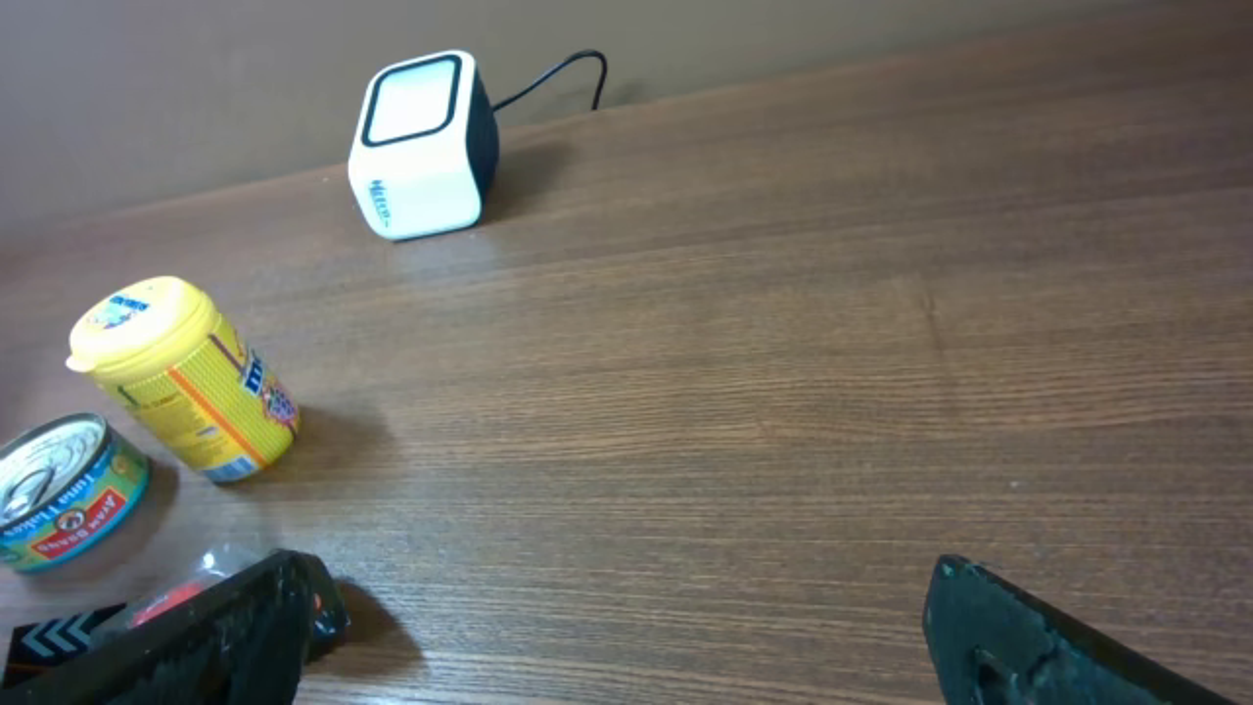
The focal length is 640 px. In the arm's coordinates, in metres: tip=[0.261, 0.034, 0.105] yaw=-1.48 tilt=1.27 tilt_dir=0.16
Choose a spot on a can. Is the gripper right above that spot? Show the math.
Can: pixel (71, 467)
Where the gripper would land: below the picture
Offset right in the picture ≈ -0.293 m
Offset up in the picture ≈ 0.138 m
Picture right, in the arm's axes = (cos(yaw), sin(yaw)) = (cos(-1.48), sin(-1.48)) = (0.091, -0.996)
Picture up, in the arm's axes = (-sin(yaw), cos(yaw)) = (0.996, 0.091)
Move = offset right × picture right + offset up × picture up = -0.293 × (0.091, -0.996) + 0.138 × (0.996, 0.091) = (0.111, 0.304) m
New position = tip + move = (0.261, 0.034) + (0.111, 0.304) = (0.372, 0.338) m
Length of the move = √(0.111² + 0.304²) = 0.324 m
Lined up (within 0.02 m)? 0.324 ≥ 0.02, so no
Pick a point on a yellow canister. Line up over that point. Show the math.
Yellow canister: pixel (159, 349)
Where the gripper would land: below the picture
Offset right in the picture ≈ -0.207 m
Offset up in the picture ≈ 0.147 m
Picture right, in the arm's axes = (cos(yaw), sin(yaw)) = (cos(-1.48), sin(-1.48)) = (0.091, -0.996)
Picture up, in the arm's axes = (-sin(yaw), cos(yaw)) = (0.996, 0.091)
Move = offset right × picture right + offset up × picture up = -0.207 × (0.091, -0.996) + 0.147 × (0.996, 0.091) = (0.128, 0.220) m
New position = tip + move = (0.261, 0.034) + (0.128, 0.220) = (0.389, 0.254) m
Length of the move = √(0.128² + 0.220²) = 0.255 m
Already lined up (within 0.02 m)? 0.255 ≥ 0.02, so no
